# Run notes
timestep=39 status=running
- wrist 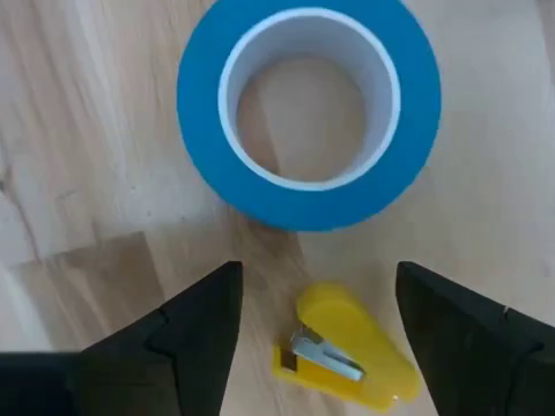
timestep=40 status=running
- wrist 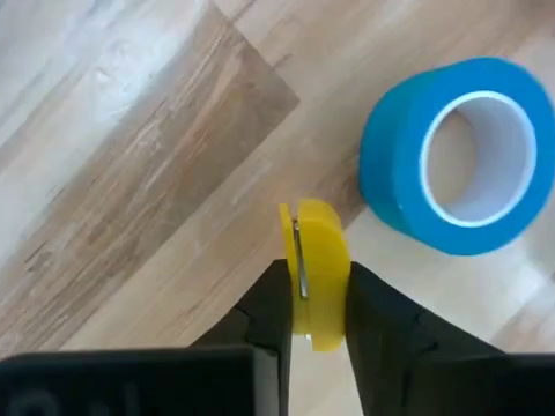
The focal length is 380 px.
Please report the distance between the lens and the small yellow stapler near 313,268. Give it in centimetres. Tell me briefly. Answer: About 9.5 centimeters from the camera.
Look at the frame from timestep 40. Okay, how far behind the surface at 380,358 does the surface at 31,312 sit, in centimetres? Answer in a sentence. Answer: The surface at 31,312 sits 4.6 centimeters further back.
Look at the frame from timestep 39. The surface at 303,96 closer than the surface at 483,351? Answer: No.
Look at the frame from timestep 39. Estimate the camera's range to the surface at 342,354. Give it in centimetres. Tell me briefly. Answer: Roughly 10.2 centimeters from the viewpoint.
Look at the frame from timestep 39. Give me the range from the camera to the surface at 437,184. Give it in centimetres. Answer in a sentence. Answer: I'd estimate 11.1 centimeters.
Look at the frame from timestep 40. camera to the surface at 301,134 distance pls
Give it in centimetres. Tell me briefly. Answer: Somewhere near 12.5 centimeters.
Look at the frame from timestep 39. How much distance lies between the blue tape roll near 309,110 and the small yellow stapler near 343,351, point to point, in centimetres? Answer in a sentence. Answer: My estimate is 6.9 centimeters.
